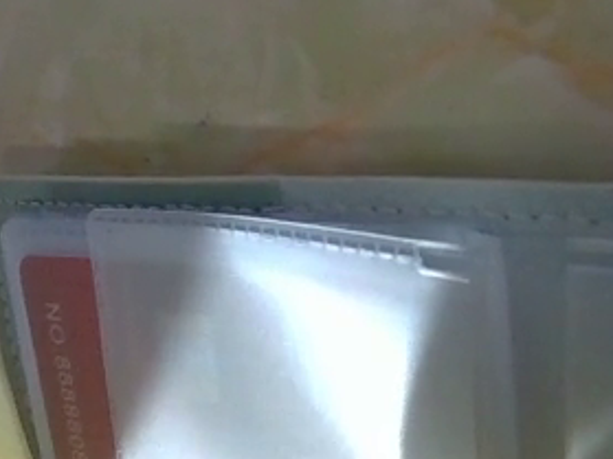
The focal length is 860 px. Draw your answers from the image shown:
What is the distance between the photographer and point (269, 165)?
0.331 feet

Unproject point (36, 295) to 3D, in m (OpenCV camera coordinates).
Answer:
(-0.038, 0.009, 0.122)

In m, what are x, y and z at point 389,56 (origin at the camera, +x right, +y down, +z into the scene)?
(0.008, -0.017, 0.088)

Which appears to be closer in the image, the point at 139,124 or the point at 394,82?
the point at 394,82

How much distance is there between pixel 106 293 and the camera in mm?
111

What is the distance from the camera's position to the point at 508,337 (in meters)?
0.08

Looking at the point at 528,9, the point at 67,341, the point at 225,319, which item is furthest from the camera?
the point at 67,341

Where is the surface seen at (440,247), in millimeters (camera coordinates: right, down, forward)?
(13, 2, 81)

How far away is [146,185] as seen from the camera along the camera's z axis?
0.11 m

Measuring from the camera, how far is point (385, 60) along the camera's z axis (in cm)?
8.9

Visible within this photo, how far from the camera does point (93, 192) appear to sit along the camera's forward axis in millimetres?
121

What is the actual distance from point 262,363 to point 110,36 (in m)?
0.05

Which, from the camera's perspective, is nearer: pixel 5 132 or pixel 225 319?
pixel 225 319

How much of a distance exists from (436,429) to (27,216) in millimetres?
70

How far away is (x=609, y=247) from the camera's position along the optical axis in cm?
7.2

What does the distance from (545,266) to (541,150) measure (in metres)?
0.01

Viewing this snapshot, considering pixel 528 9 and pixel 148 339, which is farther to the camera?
pixel 148 339

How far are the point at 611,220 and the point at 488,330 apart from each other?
0.59 inches

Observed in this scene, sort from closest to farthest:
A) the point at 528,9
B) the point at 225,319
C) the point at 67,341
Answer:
1. the point at 528,9
2. the point at 225,319
3. the point at 67,341

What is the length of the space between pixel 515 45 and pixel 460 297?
2.4cm

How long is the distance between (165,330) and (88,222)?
19 mm

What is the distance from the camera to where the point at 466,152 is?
84mm

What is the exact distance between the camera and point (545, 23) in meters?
0.08
